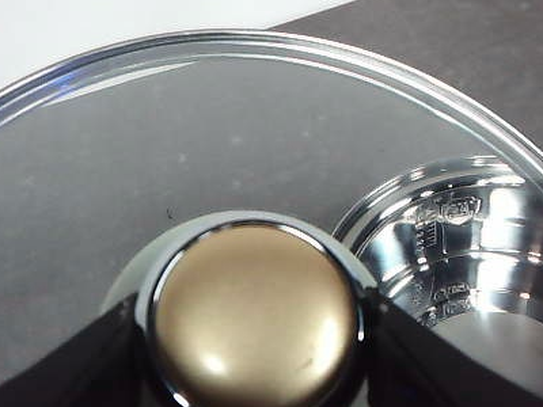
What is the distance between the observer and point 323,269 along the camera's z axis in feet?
0.369

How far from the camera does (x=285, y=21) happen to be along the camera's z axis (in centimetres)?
82.0

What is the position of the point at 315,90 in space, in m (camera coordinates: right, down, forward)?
(0.053, -0.137, 0.742)

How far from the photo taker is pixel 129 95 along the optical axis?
0.808m

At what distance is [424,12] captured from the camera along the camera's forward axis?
0.810m

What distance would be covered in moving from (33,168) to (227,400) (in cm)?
69.6

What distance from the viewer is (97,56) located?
0.512 ft

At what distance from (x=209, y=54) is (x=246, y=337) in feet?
0.285

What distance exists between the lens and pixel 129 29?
766mm

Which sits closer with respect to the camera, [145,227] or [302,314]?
[302,314]

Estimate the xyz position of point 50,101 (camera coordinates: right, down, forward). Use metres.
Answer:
(-0.060, -0.028, 0.166)

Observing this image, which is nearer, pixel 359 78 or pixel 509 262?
pixel 359 78

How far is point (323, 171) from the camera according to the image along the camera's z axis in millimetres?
626

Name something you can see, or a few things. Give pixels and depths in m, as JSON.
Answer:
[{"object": "lid", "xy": [53, 210], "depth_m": 0.674}]

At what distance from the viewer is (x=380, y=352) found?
11.0 cm

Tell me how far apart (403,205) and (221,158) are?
30.2cm

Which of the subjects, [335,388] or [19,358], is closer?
[335,388]

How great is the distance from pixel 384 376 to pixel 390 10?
0.788 meters
